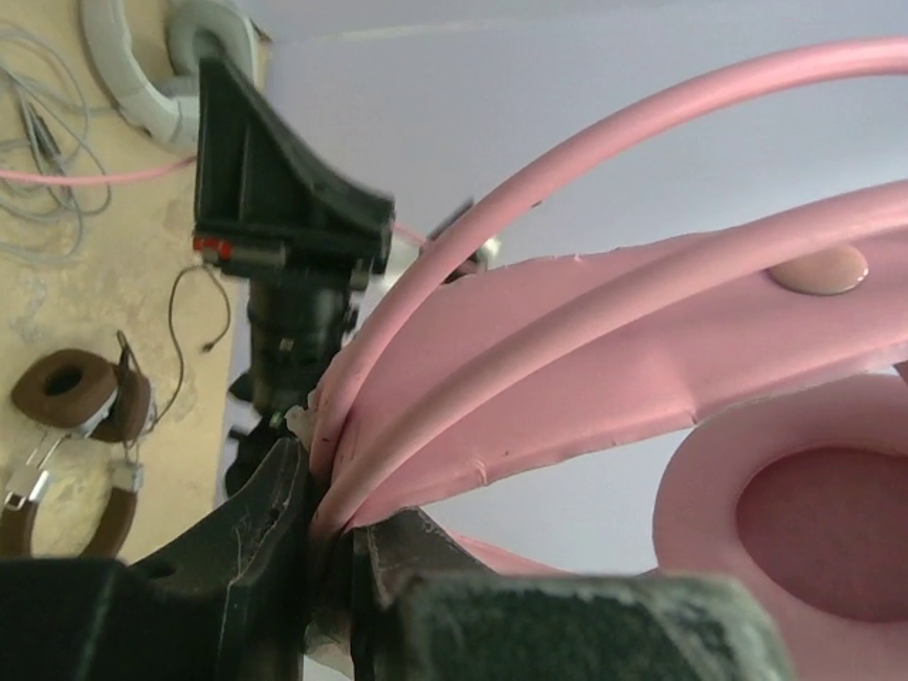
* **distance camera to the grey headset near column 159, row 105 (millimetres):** 586
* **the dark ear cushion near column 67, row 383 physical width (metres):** 0.07
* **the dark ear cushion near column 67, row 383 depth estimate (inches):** 21
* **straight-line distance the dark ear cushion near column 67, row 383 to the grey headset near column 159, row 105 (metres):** 0.28
